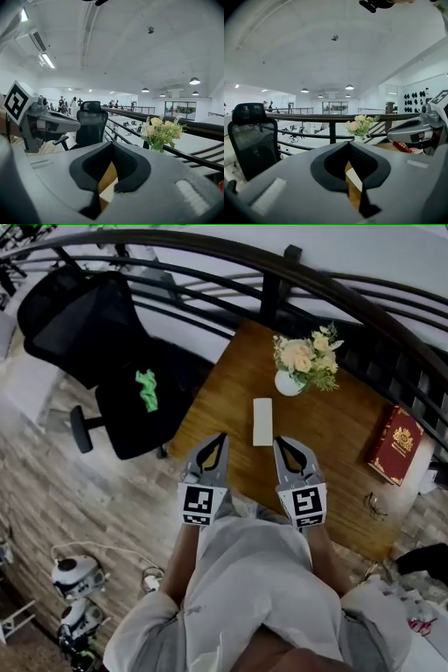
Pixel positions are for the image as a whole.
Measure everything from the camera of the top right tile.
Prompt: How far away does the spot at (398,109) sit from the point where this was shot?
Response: 273.9 centimeters.

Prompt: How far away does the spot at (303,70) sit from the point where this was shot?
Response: 345.6 centimeters.

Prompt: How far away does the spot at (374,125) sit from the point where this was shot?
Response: 194.6 centimeters.

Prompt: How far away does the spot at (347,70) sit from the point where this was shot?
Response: 336.8 centimeters.

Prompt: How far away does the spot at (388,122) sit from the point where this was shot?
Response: 182.2 centimeters.

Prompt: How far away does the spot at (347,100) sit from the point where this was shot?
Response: 582.3 centimeters.

